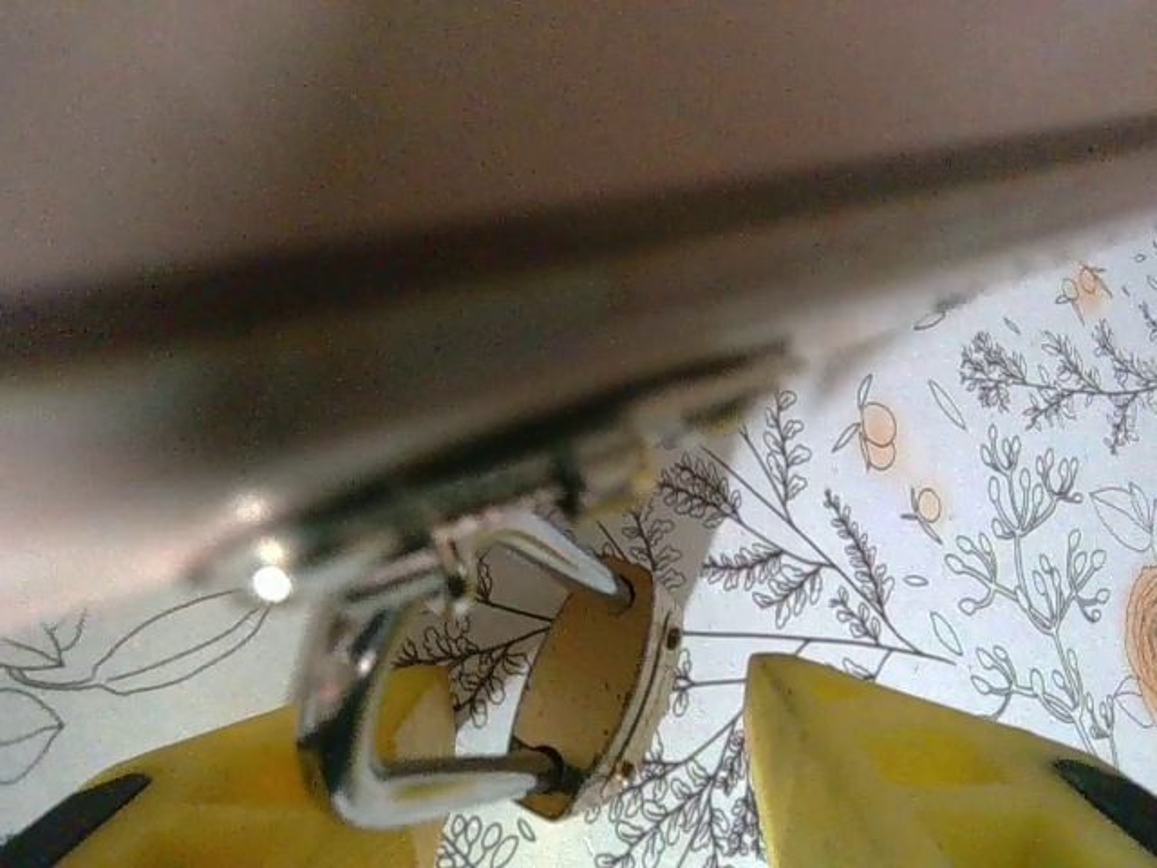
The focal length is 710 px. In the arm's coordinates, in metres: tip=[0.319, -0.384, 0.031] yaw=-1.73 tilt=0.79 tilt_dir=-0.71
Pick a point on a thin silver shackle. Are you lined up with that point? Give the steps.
Thin silver shackle: pixel (420, 794)
Going straight down, the gripper lands at: (598, 692)
Error right in the picture ≈ -0.029 m
Error up in the picture ≈ -0.005 m
Picture right, in the arm's axes = (cos(yaw), sin(yaw)) = (cos(-1.73), sin(-1.73)) = (-0.159, -0.987)
Picture up, in the arm's axes = (-sin(yaw), cos(yaw)) = (0.987, -0.159)
Move = error right × picture right + error up × picture up = -0.029 × (-0.159, -0.987) + (-0.005) × (0.987, -0.159) = (0.000, 0.029) m
Goal = tip + move = (0.319, -0.384) + (0.000, 0.029) = (0.319, -0.355) m
Distance to move = √(0.000² + 0.029²) = 0.029 m
Lined up (within 0.02 m)? 0.029 ≥ 0.02, so no
